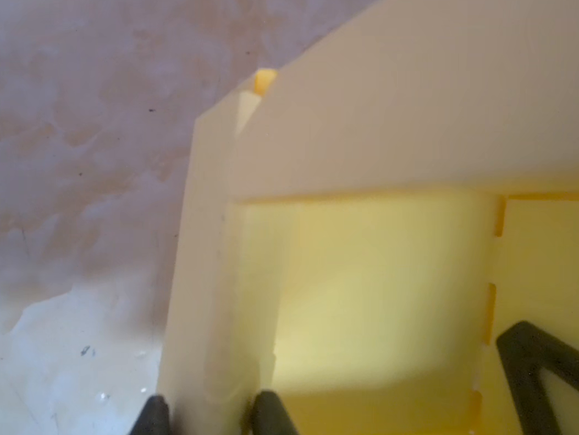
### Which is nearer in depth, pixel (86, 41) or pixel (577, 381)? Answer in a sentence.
Pixel (86, 41) is closer.

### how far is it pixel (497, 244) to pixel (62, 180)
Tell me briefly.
Close to 186 mm.

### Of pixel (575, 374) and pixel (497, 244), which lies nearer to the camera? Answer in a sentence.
I'd say pixel (575, 374).

